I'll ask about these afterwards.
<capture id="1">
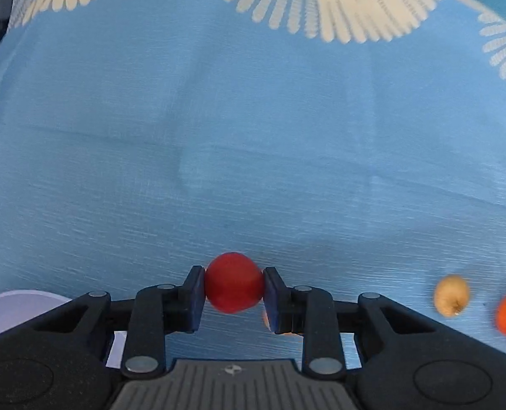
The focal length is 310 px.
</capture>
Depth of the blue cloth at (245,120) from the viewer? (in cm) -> 19.6 centimetres
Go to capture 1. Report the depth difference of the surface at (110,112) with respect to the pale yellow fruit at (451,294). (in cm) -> 3.0 centimetres
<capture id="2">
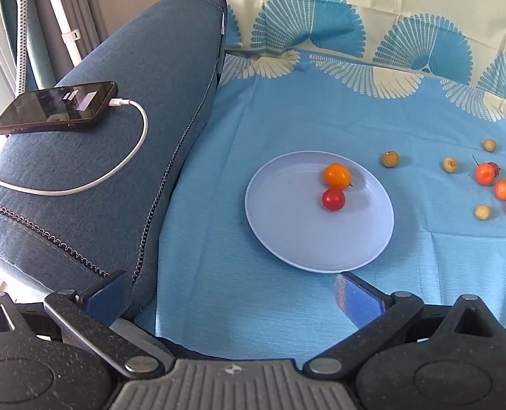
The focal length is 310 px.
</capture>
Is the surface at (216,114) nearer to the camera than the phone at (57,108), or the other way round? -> the phone at (57,108)
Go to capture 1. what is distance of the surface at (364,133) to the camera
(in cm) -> 19.8 centimetres
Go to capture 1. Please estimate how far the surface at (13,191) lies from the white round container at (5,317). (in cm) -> 8.9 centimetres
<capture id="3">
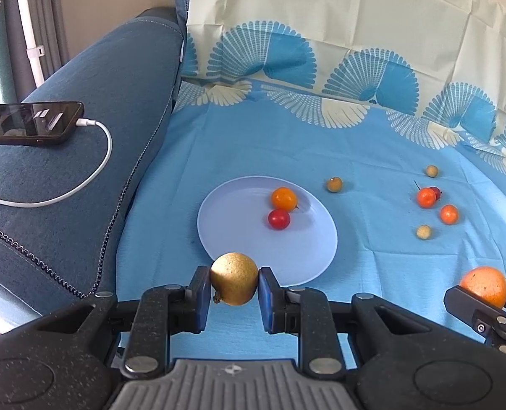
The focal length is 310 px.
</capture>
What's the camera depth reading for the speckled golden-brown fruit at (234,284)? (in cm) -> 13.5 centimetres
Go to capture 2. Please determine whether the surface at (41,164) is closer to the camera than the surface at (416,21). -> yes
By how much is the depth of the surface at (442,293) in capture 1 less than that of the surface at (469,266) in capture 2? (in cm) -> 18.1 centimetres
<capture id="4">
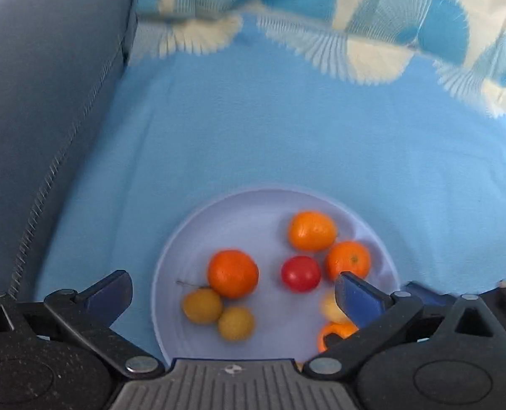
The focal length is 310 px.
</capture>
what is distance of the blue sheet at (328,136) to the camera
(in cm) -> 34.1 centimetres
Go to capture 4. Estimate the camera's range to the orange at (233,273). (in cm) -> 21.4 centimetres
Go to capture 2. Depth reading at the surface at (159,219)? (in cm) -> 36.5 centimetres
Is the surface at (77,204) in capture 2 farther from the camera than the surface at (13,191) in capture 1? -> yes
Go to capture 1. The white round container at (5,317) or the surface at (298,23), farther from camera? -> the surface at (298,23)
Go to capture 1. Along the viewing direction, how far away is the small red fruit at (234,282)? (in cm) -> 13.6 centimetres
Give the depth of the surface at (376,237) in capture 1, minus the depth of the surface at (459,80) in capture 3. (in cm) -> -47.5 centimetres
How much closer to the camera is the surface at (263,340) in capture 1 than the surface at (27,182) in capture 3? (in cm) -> 7.6 centimetres
